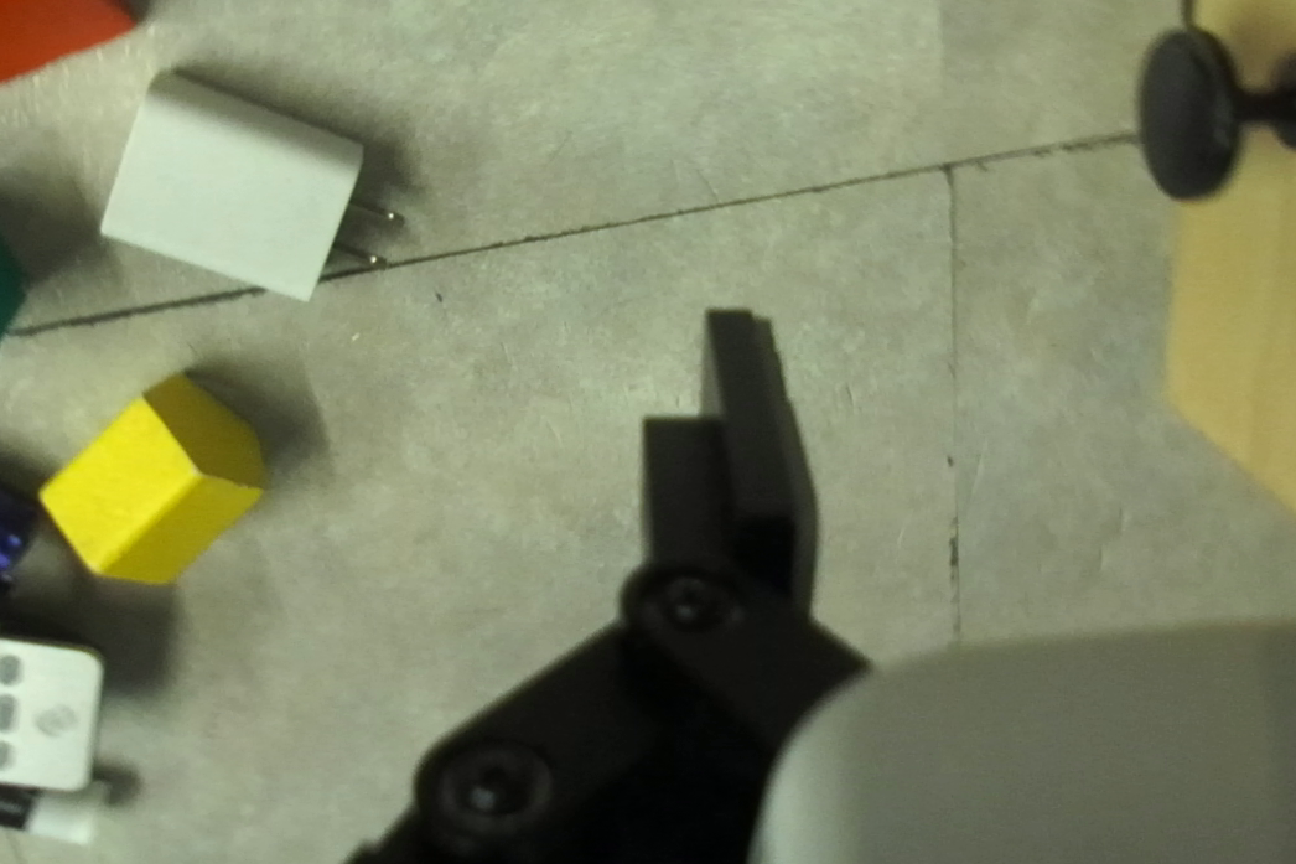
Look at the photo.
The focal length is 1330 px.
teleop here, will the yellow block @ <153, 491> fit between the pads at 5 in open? yes
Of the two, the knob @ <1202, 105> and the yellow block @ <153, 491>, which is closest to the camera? the knob
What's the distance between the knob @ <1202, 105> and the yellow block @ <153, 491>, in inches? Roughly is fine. 10 in
